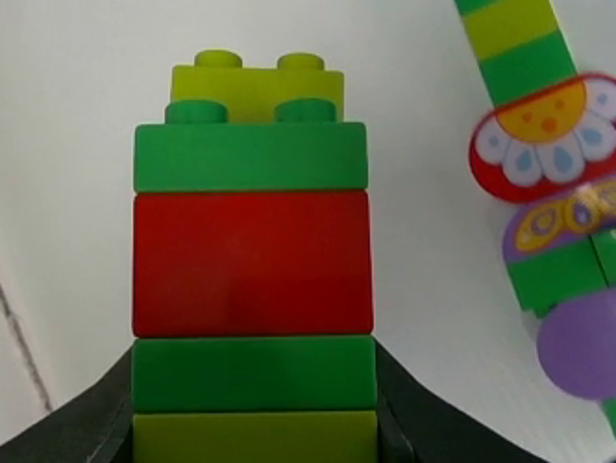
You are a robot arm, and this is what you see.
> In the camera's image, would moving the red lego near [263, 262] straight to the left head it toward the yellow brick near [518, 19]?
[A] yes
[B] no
B
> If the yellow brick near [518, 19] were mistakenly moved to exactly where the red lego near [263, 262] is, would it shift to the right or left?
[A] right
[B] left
B
